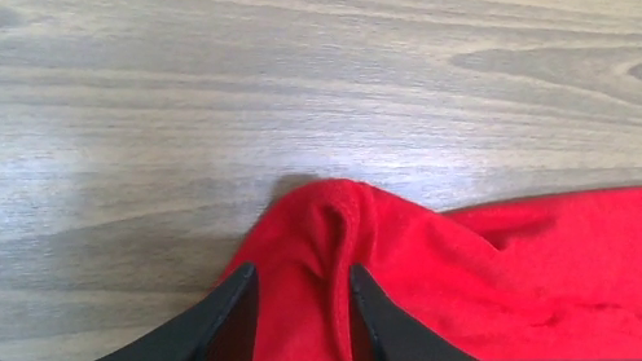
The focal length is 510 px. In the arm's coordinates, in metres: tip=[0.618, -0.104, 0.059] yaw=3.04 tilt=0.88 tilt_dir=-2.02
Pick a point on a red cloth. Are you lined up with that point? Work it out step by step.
Red cloth: pixel (612, 274)
Going straight down, the gripper lands at: (273, 259)
Error right in the image ≈ 0.162 m
Error up in the image ≈ -0.018 m
Image right, in the arm's axes = (cos(yaw), sin(yaw)) = (cos(3.04), sin(3.04)) = (-0.995, 0.101)
Image up, in the arm's axes = (-sin(yaw), cos(yaw)) = (-0.101, -0.995)
Move = error right × image right + error up × image up = 0.162 × (-0.995, 0.101) + (-0.018) × (-0.101, -0.995) = (-0.159, 0.034) m
Goal = tip + move = (0.618, -0.104) + (-0.159, 0.034) = (0.459, -0.070) m
Distance to move = √((-0.159)² + 0.034²) = 0.163 m
Lined up (within 0.02 m)? 0.163 ≥ 0.02, so no
